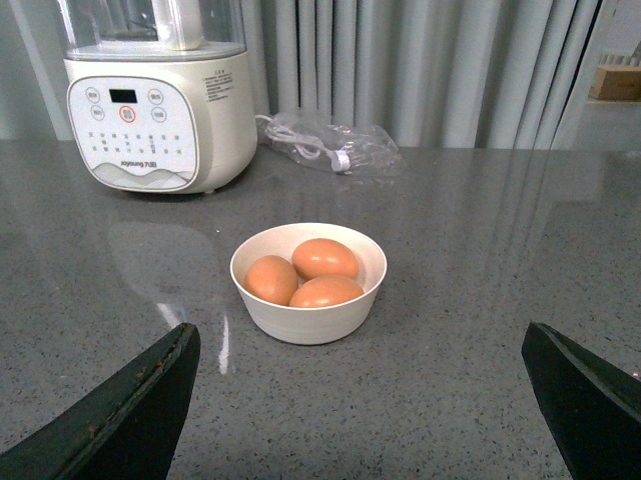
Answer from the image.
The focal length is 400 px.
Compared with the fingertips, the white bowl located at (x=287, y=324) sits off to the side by 1.2 inches to the left.
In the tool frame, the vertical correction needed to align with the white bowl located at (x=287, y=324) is 4.4 inches down.
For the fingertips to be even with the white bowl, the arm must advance 5.1 inches.
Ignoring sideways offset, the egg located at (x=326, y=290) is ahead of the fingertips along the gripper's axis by 5.8 inches.
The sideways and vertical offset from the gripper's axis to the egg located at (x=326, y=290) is 0.2 inches to the left and 3.7 inches down.
